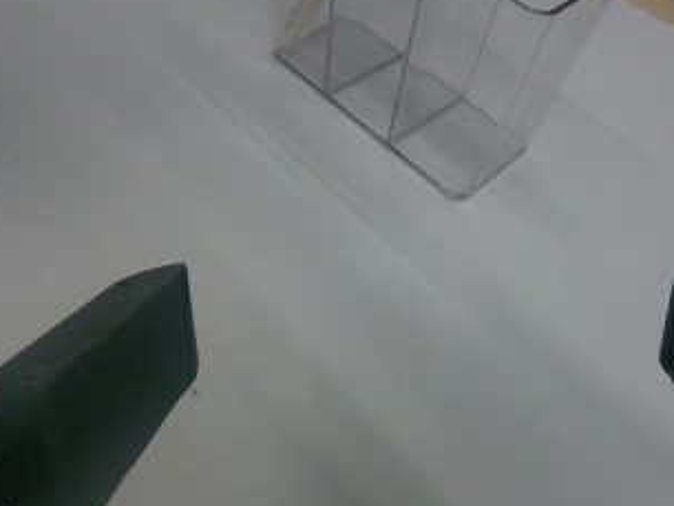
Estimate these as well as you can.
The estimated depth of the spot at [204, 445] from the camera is 14.3 cm.
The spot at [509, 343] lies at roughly 16.8 cm from the camera.
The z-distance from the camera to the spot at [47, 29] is 24.0 cm.
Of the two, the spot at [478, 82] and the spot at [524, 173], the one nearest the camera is the spot at [478, 82].
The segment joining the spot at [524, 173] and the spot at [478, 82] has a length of 7.6 cm.
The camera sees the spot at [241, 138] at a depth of 21.2 cm.
